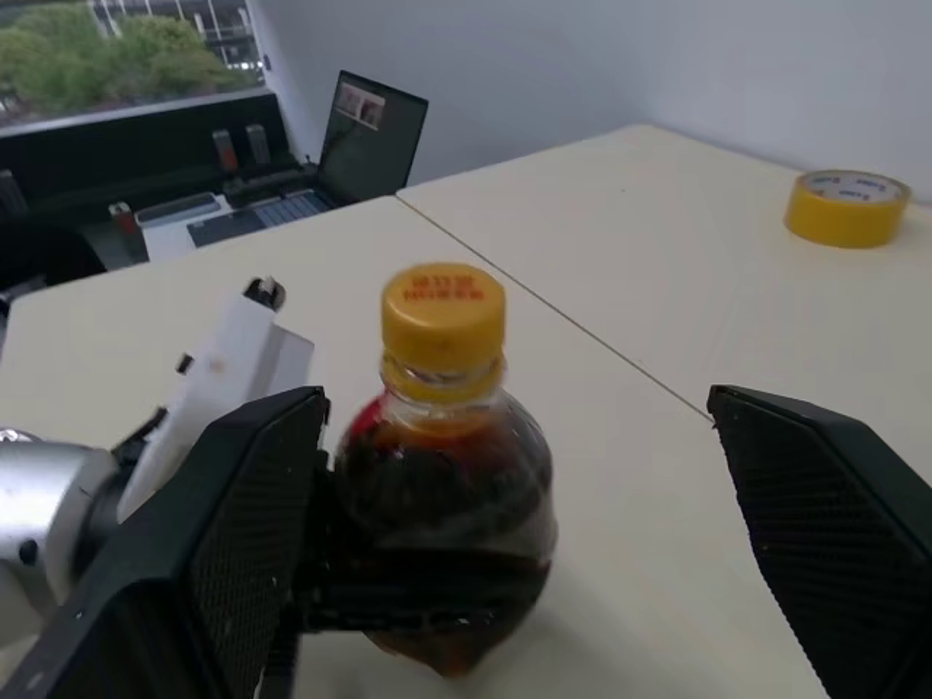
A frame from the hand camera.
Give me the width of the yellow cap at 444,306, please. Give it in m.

0.027m

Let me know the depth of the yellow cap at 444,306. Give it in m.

0.129m

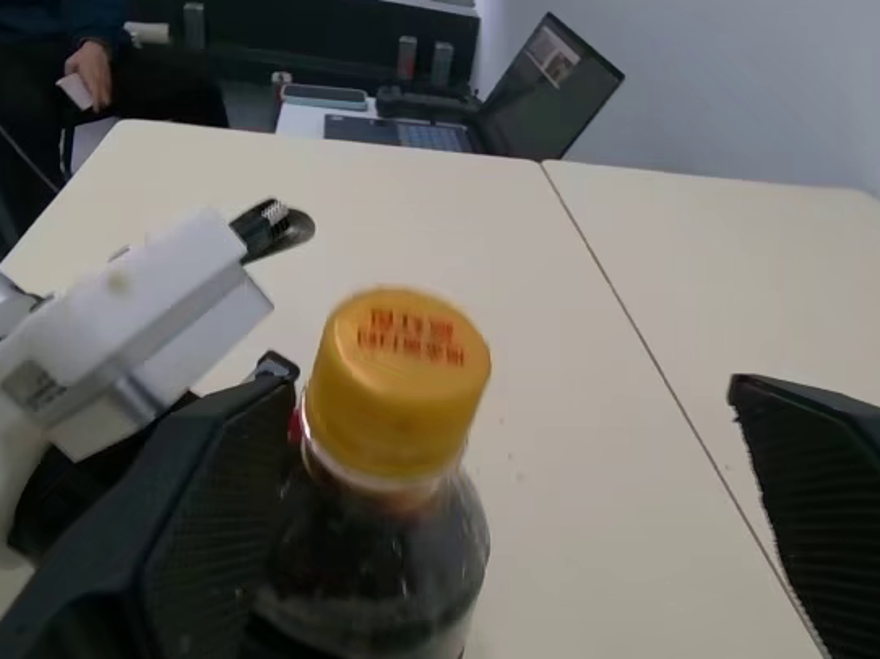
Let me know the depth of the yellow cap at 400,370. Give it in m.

0.093m

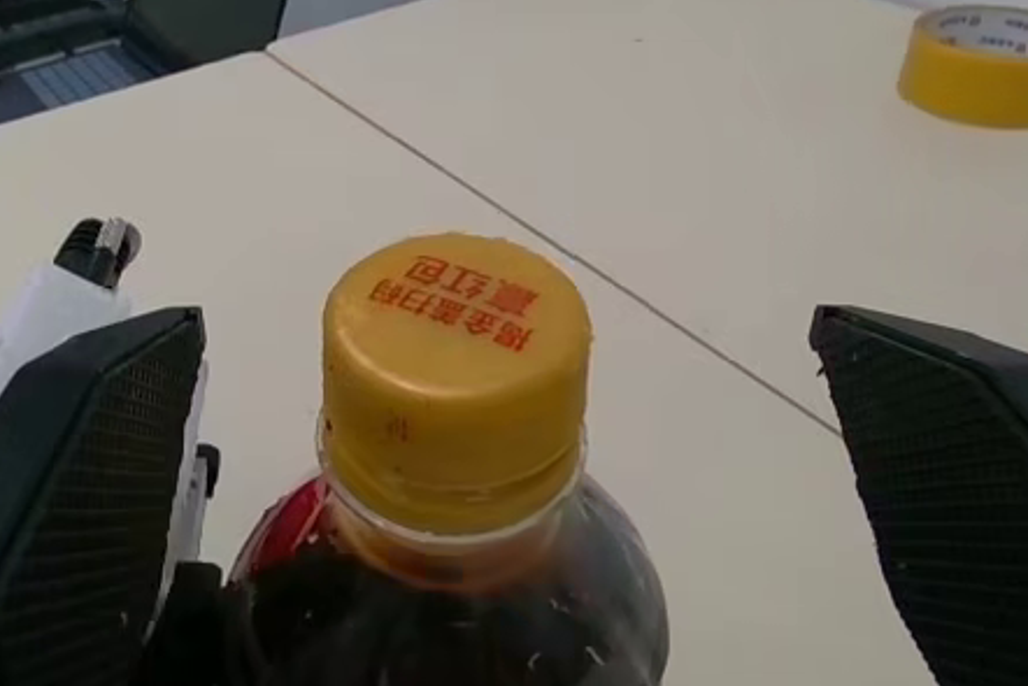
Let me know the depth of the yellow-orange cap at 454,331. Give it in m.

0.087m

